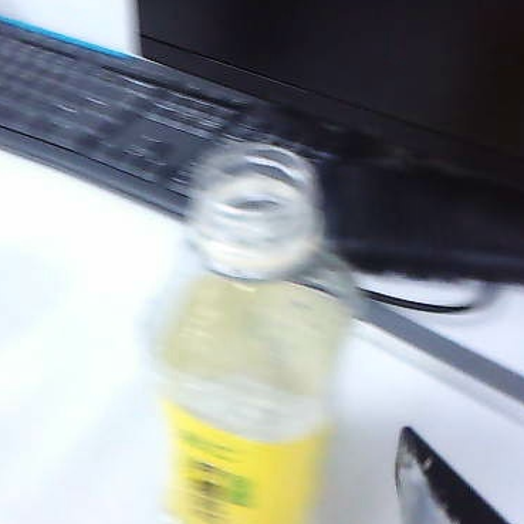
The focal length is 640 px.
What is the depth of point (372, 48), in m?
0.30
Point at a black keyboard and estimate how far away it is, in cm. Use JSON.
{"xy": [127, 122], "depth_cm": 44.7}
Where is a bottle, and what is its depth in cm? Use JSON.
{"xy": [253, 324], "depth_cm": 17.2}
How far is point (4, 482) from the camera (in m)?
0.27
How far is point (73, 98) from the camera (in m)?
0.48
